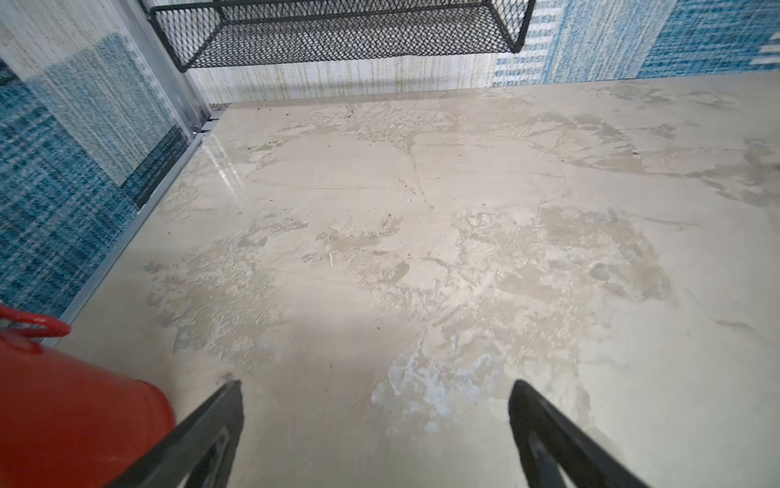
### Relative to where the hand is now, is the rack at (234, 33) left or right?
left

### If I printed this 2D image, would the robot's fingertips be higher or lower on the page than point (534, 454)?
higher

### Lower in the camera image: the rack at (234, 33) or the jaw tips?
the jaw tips

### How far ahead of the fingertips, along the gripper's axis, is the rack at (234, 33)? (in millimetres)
312 mm

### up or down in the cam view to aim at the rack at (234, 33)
up

